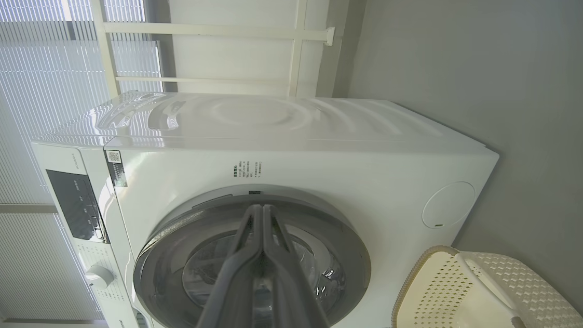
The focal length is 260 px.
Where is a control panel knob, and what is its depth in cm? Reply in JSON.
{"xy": [97, 274], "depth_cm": 52.6}
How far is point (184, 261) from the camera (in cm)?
50.5
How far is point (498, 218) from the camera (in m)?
0.470
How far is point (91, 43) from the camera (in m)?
1.228
